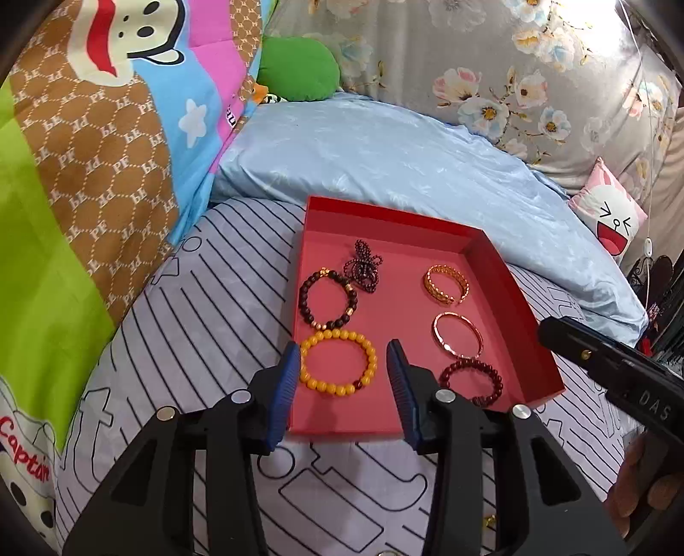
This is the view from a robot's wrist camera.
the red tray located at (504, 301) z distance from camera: 27 cm
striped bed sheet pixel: (180, 342)
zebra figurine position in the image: no zebra figurine in view
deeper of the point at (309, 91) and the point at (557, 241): the point at (309, 91)
